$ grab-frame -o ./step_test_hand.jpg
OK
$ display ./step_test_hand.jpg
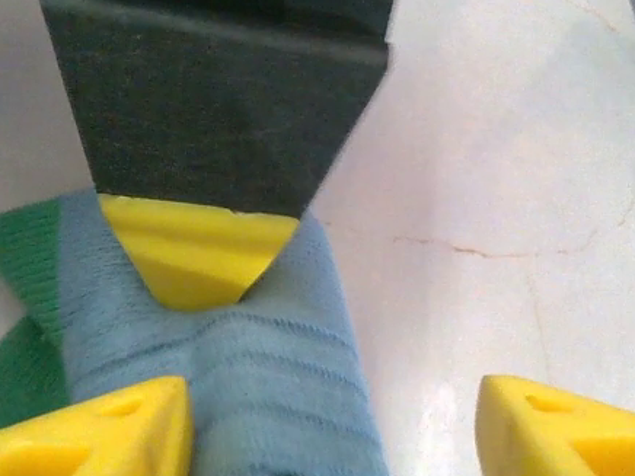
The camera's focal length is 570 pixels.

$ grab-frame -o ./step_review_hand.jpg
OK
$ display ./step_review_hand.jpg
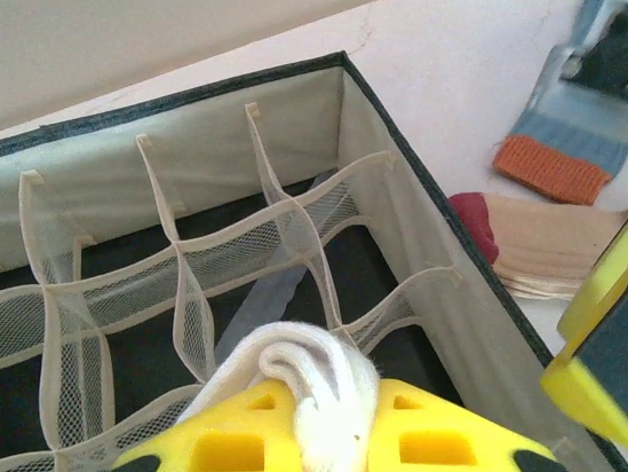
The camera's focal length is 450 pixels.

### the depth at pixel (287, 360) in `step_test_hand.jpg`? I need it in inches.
Roughly 4.3 in.

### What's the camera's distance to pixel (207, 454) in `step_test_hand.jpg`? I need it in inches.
Roughly 3.8 in.

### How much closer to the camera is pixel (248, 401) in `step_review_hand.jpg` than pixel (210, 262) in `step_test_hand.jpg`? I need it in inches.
1.1 in.

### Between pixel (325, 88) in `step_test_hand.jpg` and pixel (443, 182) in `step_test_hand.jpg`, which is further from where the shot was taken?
Pixel (443, 182) in `step_test_hand.jpg`.

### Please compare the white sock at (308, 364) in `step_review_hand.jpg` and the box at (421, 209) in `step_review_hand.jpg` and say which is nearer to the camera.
The white sock.

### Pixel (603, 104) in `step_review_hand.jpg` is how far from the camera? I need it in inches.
Roughly 5.4 in.

